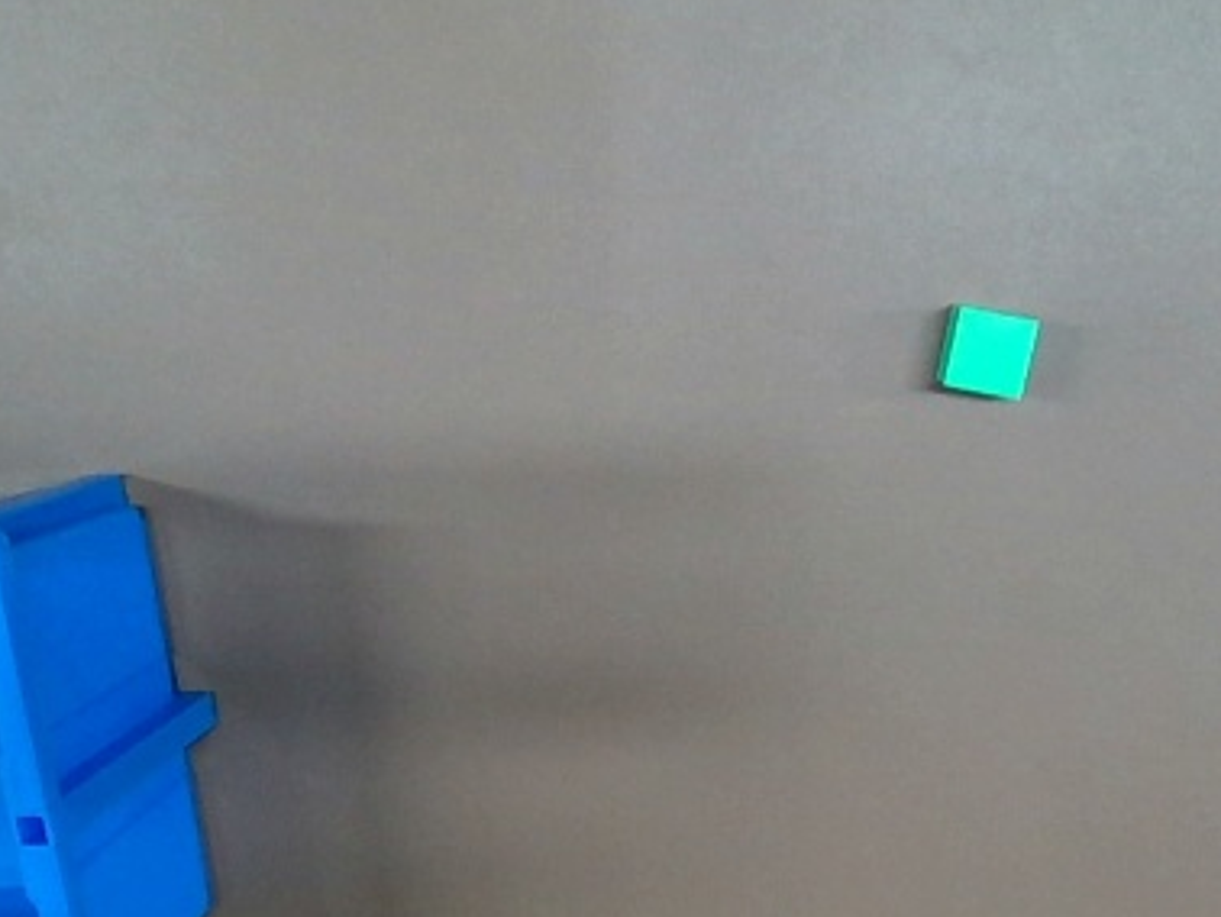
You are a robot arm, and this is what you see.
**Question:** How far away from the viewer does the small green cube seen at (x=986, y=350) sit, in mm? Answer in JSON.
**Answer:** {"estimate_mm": 549}

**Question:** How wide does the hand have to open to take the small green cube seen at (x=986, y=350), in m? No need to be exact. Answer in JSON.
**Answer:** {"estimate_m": 0.04}

